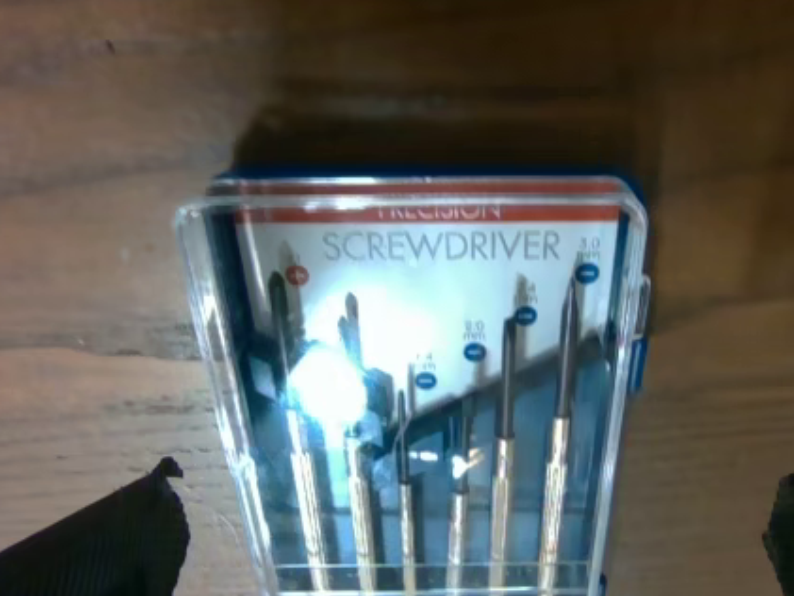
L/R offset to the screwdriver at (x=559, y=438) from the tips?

About 17 millimeters to the right.

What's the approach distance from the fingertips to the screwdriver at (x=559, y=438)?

Something like 26 millimeters.

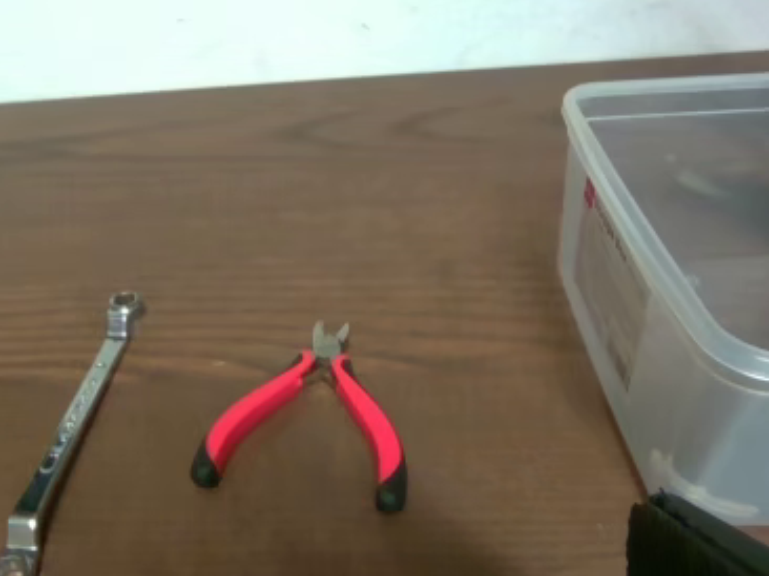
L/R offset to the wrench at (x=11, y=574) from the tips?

About 108 millimeters to the left.

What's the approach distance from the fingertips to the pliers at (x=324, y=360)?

Something like 205 millimeters.

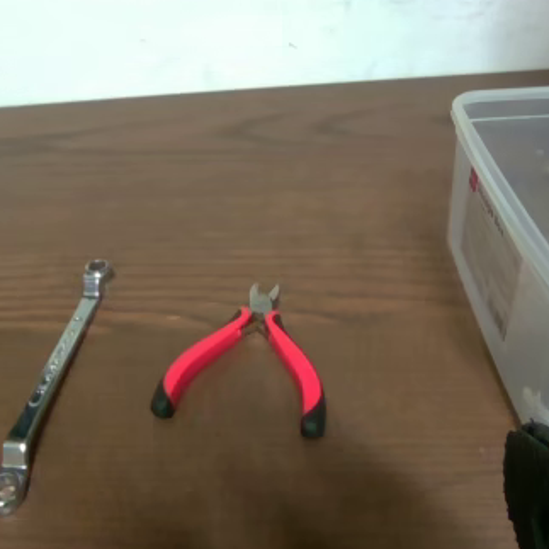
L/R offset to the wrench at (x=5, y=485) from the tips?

About 109 millimeters to the left.

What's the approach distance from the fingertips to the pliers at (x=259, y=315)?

Something like 205 millimeters.

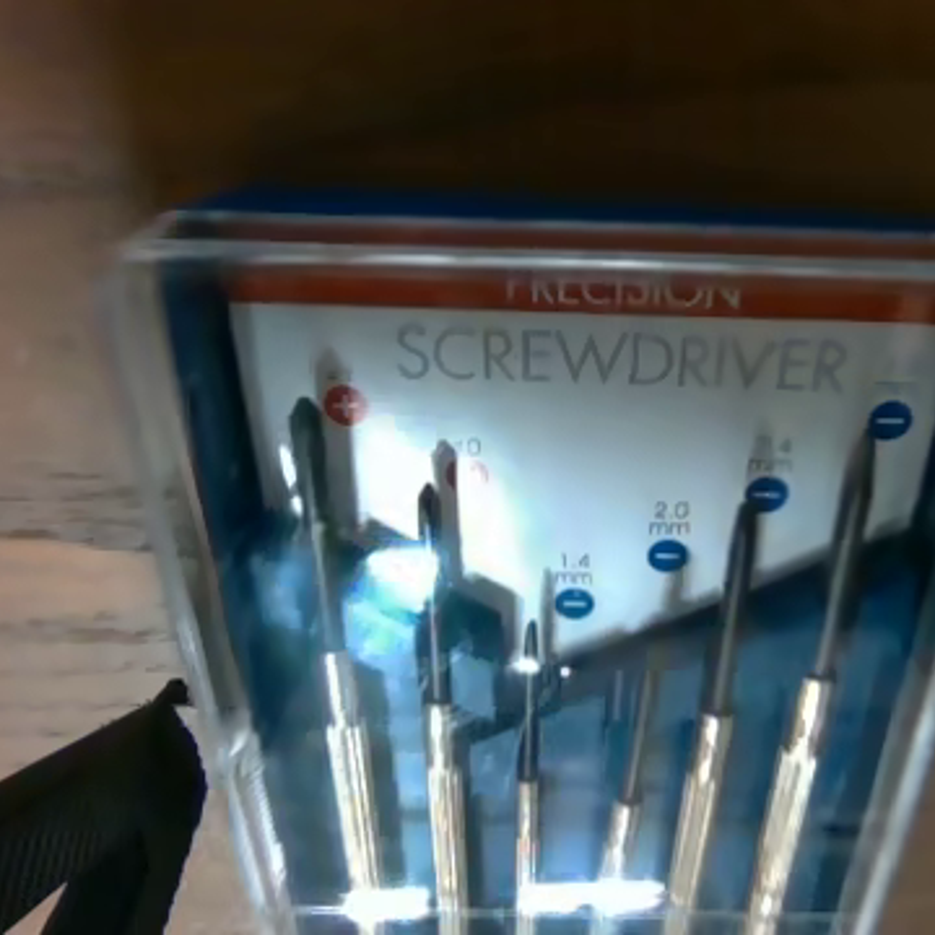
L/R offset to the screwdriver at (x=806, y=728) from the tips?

About 24 millimeters to the right.

